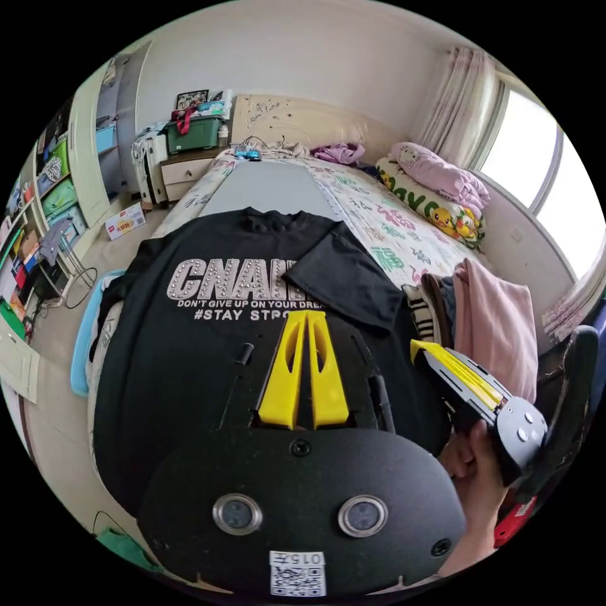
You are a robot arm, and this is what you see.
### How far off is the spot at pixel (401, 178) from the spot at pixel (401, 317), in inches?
approximately 56.3 inches

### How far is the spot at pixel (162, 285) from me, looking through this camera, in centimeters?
approximately 29.7 centimeters

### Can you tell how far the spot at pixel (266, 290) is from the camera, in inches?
approximately 13.3 inches

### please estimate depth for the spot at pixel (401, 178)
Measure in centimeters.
approximately 109.9 centimeters

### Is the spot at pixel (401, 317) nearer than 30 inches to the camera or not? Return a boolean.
true

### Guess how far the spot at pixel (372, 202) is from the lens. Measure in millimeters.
approximately 853 millimeters

